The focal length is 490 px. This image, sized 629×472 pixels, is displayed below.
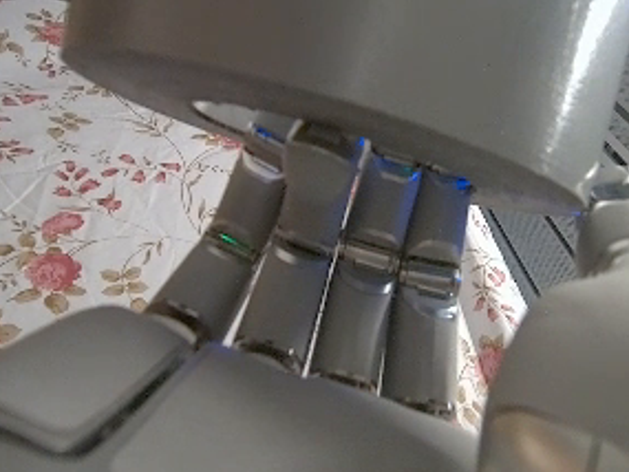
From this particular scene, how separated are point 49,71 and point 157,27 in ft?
2.779

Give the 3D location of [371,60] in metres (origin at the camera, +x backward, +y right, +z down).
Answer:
(-0.072, 0.009, -0.023)

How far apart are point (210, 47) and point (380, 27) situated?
0.083ft

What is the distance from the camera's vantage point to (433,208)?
11.7 cm

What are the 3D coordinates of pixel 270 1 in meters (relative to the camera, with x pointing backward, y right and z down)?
(-0.073, -0.006, -0.031)

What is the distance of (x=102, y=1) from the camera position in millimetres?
88

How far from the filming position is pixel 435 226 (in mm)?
116

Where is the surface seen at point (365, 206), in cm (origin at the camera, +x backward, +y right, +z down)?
(-11.7, 1.3, -0.6)

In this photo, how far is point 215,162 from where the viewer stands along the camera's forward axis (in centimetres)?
73.3

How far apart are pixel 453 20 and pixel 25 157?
27.00 inches

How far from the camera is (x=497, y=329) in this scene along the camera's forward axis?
634mm

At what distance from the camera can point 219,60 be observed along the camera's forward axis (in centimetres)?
7.6

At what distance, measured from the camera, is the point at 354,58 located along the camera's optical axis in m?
0.072

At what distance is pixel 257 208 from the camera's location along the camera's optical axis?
12.1 centimetres

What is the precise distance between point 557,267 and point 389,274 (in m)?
1.684

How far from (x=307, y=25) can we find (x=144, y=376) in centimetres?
5.1

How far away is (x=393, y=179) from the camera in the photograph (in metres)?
0.118

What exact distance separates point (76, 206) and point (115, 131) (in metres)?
0.163
